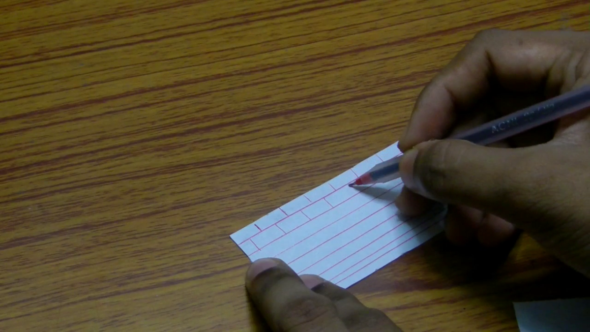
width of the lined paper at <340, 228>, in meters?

0.044 meters

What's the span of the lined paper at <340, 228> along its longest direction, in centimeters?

8.6 centimeters

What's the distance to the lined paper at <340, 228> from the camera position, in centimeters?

31.6 centimeters

